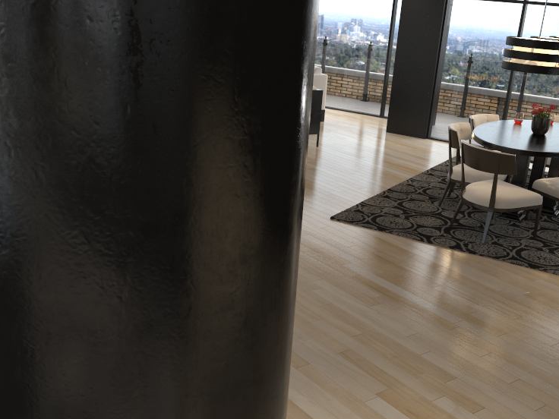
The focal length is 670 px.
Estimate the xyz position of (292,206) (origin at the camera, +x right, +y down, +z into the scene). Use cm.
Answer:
(2, 0, 120)

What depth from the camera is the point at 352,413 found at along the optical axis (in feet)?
10.3

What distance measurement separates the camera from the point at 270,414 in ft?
4.29

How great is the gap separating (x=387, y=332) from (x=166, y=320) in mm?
3047

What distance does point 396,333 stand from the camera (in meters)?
3.98

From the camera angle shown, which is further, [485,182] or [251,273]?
[485,182]

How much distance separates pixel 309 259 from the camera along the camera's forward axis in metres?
5.07

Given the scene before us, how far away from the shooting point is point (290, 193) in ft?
3.89

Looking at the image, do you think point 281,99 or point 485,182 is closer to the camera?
point 281,99

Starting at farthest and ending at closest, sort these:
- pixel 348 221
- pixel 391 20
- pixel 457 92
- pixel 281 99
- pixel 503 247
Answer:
pixel 391 20 > pixel 457 92 > pixel 348 221 > pixel 503 247 > pixel 281 99

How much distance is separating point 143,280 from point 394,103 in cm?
961

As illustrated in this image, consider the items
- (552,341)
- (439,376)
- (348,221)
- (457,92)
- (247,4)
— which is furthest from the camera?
(457,92)

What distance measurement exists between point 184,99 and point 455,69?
9.41m

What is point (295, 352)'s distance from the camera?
368 centimetres

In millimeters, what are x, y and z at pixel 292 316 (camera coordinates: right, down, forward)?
(25, 211, 1313)

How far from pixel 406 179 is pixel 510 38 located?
7.68 feet

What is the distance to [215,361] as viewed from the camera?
1.17 metres

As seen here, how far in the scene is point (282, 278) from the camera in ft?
4.03

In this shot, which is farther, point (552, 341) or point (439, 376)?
point (552, 341)

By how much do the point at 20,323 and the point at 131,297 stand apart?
0.19 metres

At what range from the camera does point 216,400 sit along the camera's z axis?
1.20 m

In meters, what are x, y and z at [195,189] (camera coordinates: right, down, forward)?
(-0.13, -0.03, 1.06)

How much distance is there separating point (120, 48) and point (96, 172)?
0.18 metres
